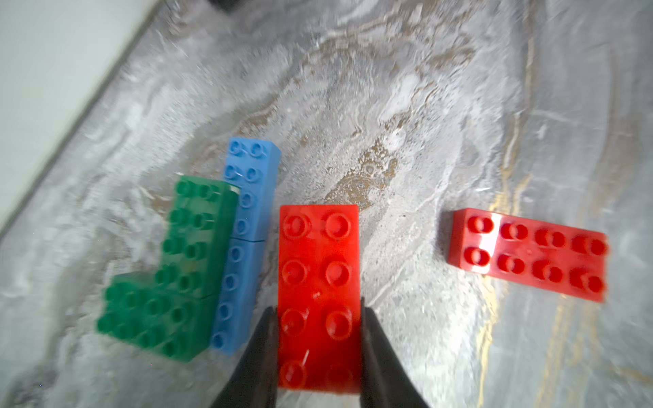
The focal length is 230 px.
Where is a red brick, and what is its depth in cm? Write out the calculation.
Pixel: (318, 269)
Opposite edges: (278, 300), (360, 299)
Apparent size = sqrt((360 - 278)^2 + (300 - 299)^2) = 82 px
Real size: about 3.0 cm
Distance = focal length * real size / apparent size = 230 * 3.0 / 82 = 8.4 cm
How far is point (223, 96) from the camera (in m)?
0.186
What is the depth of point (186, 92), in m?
0.193
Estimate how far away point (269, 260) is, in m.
0.159
